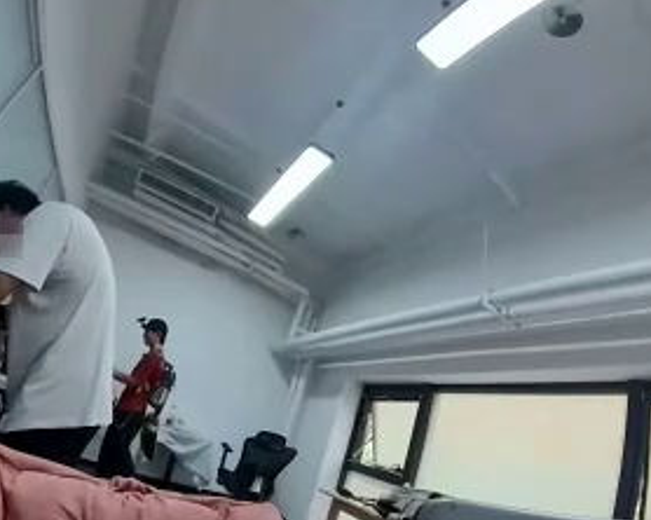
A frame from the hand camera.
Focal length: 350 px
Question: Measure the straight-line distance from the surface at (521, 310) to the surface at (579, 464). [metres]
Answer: I get 1.003m.

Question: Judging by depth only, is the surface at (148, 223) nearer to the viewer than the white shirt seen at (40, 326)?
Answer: No.

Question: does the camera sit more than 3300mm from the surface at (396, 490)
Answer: No.

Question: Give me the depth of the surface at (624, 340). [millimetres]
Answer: 1523mm or so.

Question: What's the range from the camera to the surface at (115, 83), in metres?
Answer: 2.730m from the camera.

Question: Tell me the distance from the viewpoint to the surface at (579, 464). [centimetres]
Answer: About 156.5cm from the camera.

